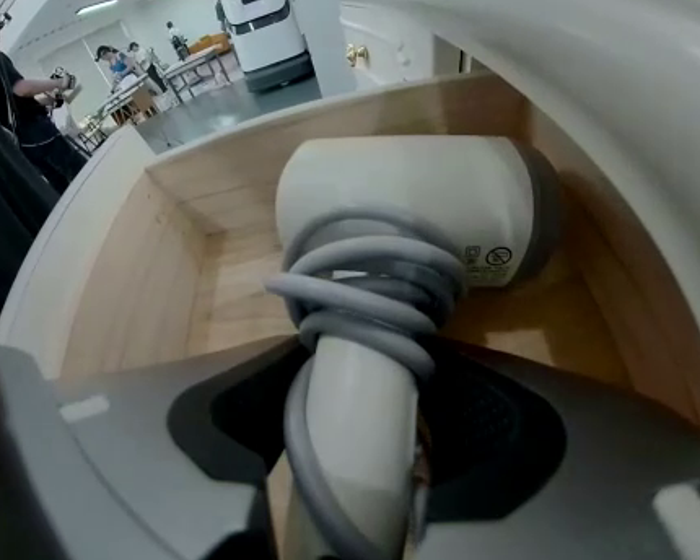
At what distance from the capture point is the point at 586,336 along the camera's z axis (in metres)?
0.108

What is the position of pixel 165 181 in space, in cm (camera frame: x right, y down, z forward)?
(-12.9, -6.1, 14.0)

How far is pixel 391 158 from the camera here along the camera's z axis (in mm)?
87

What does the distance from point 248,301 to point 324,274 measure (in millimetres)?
101

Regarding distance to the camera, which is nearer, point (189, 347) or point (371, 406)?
point (371, 406)

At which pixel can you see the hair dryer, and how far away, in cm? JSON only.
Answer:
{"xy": [401, 222], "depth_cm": 8.4}

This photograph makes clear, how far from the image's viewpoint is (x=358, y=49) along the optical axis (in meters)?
0.233

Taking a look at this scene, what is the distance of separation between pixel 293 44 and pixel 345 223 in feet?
8.400

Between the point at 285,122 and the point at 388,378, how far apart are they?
13.7 cm

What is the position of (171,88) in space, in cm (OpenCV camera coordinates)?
(-270.3, -259.8, 246.7)

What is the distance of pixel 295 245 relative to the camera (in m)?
0.095

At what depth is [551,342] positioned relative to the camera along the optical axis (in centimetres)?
11.3

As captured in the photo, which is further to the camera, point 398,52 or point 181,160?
point 398,52

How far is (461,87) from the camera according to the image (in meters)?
0.105

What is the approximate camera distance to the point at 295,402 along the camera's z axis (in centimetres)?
8.0

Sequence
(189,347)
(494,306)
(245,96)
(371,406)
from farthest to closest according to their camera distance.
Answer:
(245,96) > (189,347) > (494,306) > (371,406)

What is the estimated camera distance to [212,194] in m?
0.158

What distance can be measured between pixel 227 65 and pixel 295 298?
424.4cm
